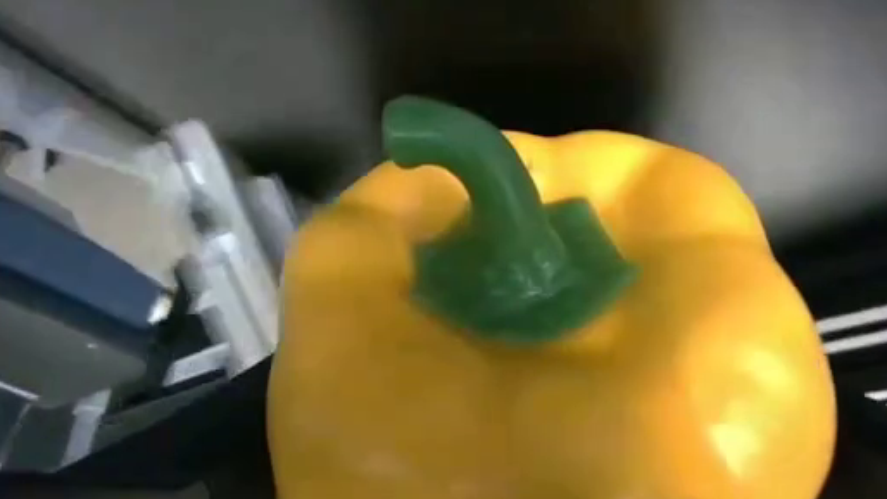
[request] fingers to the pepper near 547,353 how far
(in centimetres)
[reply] About 4.6 centimetres straight-line.
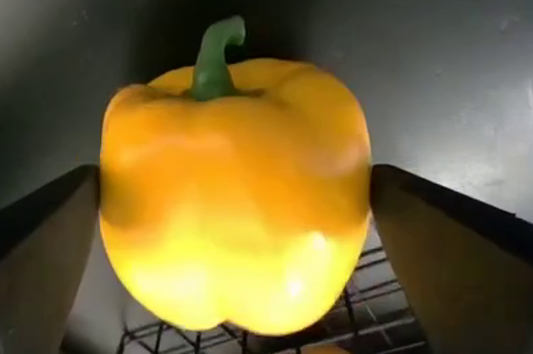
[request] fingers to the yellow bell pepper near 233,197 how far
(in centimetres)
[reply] About 1.4 centimetres straight-line.
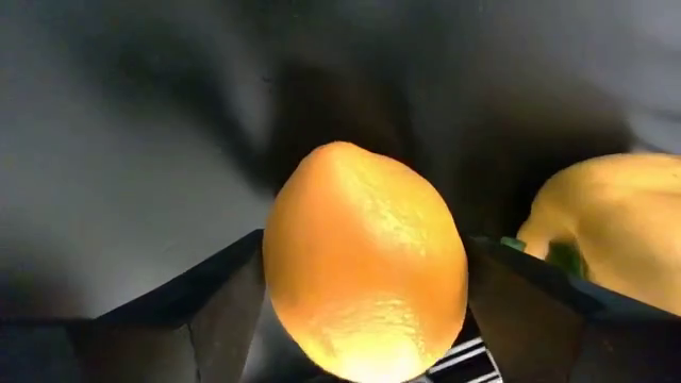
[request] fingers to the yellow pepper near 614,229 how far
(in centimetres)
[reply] About 7.5 centimetres straight-line.
